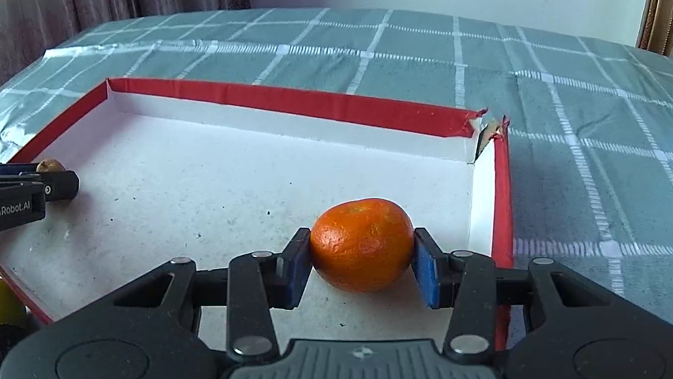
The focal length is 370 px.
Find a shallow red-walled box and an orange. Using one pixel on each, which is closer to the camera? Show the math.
Shallow red-walled box: at (287, 103), depth ≈ 24.2 cm
Orange: at (362, 244), depth ≈ 12.1 cm
Compare the depths: 12.1 < 24.2
Closer: orange
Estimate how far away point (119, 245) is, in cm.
17.4
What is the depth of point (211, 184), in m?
0.215
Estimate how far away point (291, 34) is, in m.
0.421
